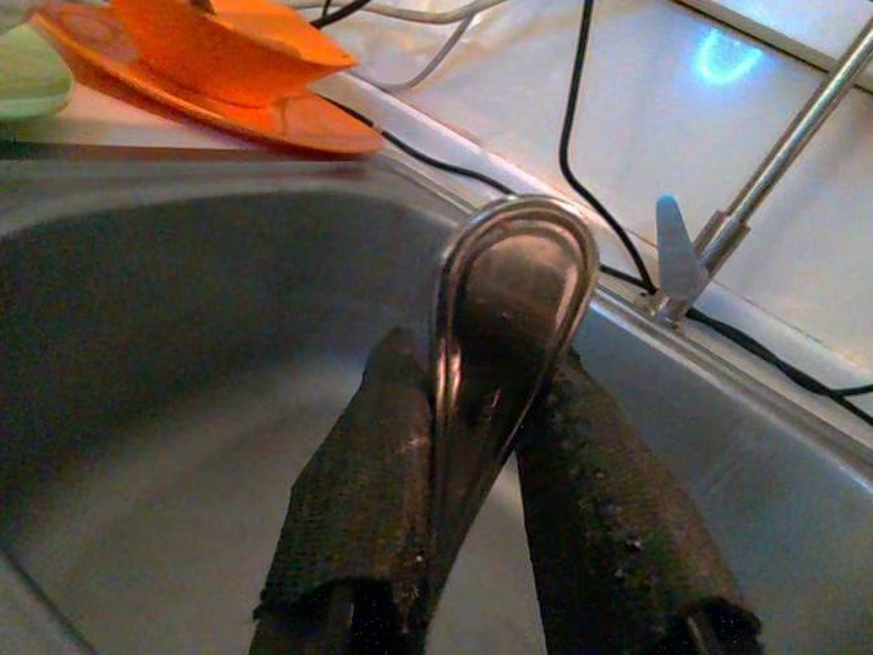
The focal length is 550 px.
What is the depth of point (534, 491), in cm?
7.6
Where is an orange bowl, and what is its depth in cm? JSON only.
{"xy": [247, 55], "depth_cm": 32.3}
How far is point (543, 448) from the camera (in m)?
0.075
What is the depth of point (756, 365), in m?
0.419
